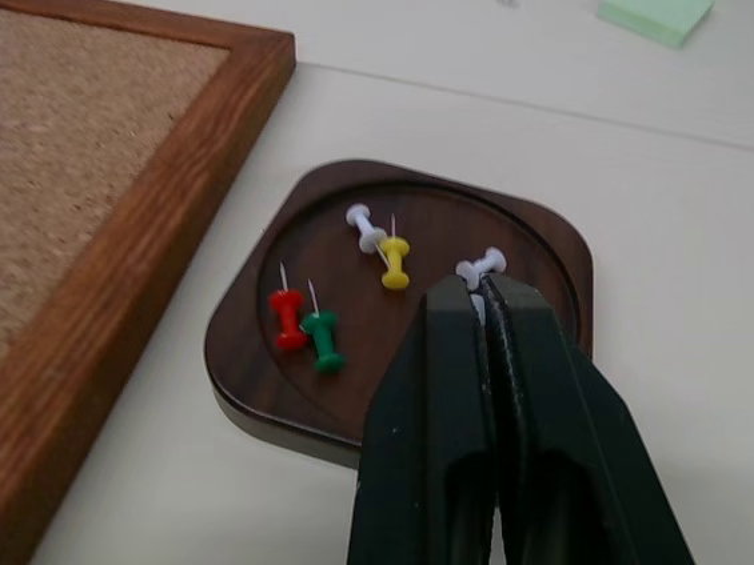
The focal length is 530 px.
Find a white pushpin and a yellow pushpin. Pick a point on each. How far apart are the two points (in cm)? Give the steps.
White pushpin: at (356, 212), depth ≈ 16.3 cm
Yellow pushpin: at (395, 248), depth ≈ 15.6 cm
Gap in the image plane ≈ 1.7 cm
Depth gap = 16.3 - 15.6 = 0.7 cm
Total distance = √(gap in the image plane² + depth gap²) = √(1.7² + 0.7²) = 1.8 cm
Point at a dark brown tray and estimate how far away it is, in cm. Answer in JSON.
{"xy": [271, 391], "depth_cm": 12.3}
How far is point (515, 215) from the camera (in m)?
0.175
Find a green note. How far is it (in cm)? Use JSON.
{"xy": [654, 5], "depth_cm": 32.8}
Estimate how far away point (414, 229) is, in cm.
16.5
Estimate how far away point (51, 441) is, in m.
0.103
